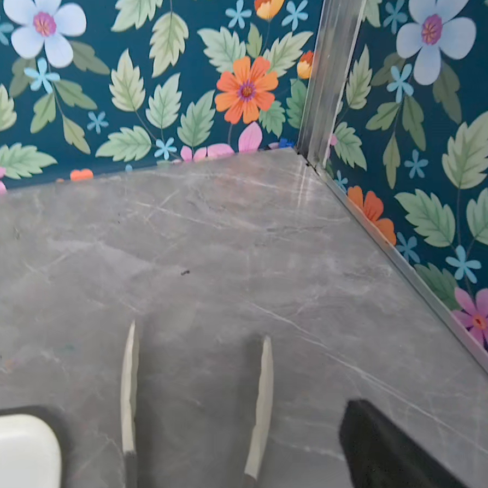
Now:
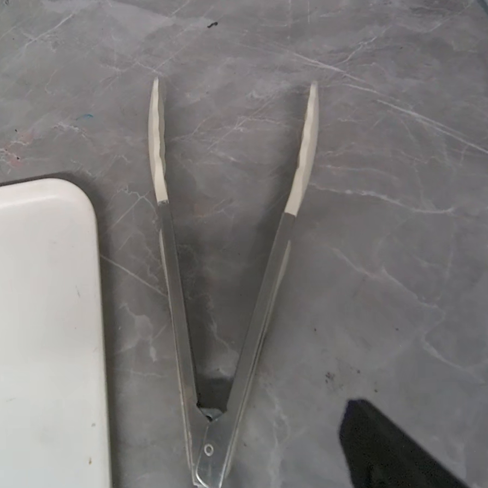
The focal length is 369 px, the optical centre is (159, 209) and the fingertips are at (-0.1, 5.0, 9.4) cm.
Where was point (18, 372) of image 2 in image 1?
out of view
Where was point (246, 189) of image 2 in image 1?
[210, 439]
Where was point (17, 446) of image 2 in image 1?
out of view
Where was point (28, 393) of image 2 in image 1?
out of view
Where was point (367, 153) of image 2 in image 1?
[321, 407]
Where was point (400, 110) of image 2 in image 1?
[346, 365]
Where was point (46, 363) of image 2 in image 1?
out of view
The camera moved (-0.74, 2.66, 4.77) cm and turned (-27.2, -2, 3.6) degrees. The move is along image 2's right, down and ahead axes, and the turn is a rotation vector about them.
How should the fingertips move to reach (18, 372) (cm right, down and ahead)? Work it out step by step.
Match in image 1: out of view, so can't triangulate
Depth by eye ≈ 21.8 cm
Right of the camera ≈ -8.4 cm
Down from the camera ≈ 9.1 cm
From the fingertips = (right, down, depth) − fingertips = (-8.4, 9.1, 21.8) − (-0.1, 5.0, 9.4) = (-8.3, 4.1, 12.4) cm
If I closed now, would that point be between the fingertips? no
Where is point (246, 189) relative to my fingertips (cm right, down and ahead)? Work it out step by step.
Match in image 1: (210, 439)
Lens distortion: small, but non-square pixels can throw off triangulation
Depth by eye ≈ 24.6 cm
Right of the camera = (x − centre x) × depth / focal length = (246 − 159) × 24.6 / 369 = 5.8 cm
Down from the camera = (y − centre y) × depth / focal length = (189 − 209) × 24.6 / 369 = -1.3 cm
From the fingertips = (right, down, depth) − fingertips = (5.8, -1.3, 24.6) − (-0.1, 5.0, 9.4) = (5.9, -6.3, 15.2) cm
If I closed now, would that point be between the fingertips? no
